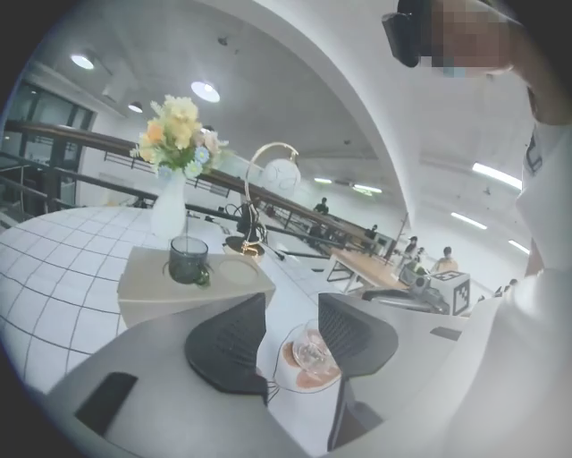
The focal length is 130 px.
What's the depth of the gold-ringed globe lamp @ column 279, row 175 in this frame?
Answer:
394 millimeters.
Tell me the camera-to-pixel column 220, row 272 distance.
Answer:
213 millimeters.
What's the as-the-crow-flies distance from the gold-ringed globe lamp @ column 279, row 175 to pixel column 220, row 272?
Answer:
309 millimeters.
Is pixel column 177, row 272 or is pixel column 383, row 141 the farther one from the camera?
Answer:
Pixel column 383, row 141.
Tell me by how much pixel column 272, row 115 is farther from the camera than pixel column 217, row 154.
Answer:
2521 millimeters.
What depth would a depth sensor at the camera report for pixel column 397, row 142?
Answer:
1429 millimeters.
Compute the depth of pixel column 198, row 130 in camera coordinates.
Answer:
246 millimeters.
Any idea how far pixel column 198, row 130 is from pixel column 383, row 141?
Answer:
1833 millimeters.
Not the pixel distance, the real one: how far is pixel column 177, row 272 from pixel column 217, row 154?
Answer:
316 millimeters.
